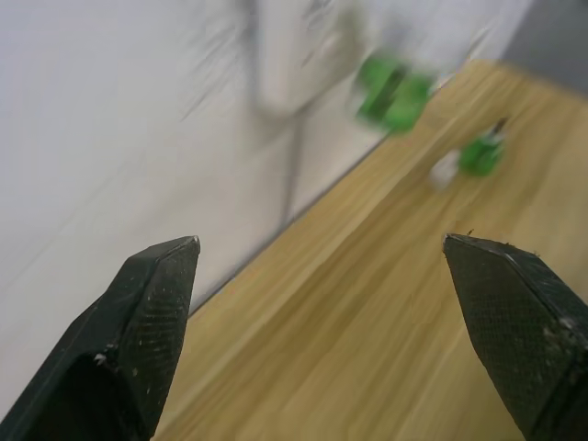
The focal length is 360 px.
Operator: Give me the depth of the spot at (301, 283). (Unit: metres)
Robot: 0.364 m
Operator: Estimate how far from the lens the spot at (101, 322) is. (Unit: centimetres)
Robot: 6.3 cm
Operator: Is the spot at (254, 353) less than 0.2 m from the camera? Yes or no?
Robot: no
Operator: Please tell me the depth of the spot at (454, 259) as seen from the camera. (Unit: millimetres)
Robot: 99 mm
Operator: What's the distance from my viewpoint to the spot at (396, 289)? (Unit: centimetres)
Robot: 36.2 cm
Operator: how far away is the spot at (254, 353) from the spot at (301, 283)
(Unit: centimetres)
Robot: 8.1 cm
